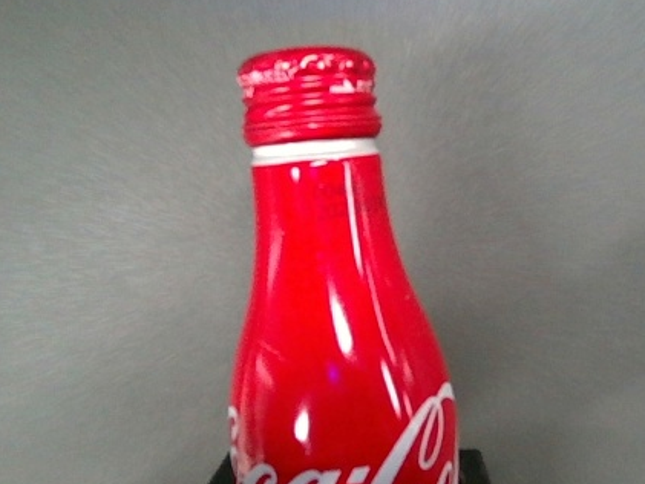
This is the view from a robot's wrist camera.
> Which is at a greater distance from the camera, the surface at (x=339, y=245) or the surface at (x=491, y=340)?
The surface at (x=491, y=340)
> Could you estimate how far the surface at (x=642, y=141) is from the camera in cm?
17.1 cm
> depth from camera for the surface at (x=417, y=285)
Report lengths in cm.
18.7 cm
> What depth does the camera see the surface at (x=607, y=120) at in cm?
17.2 cm
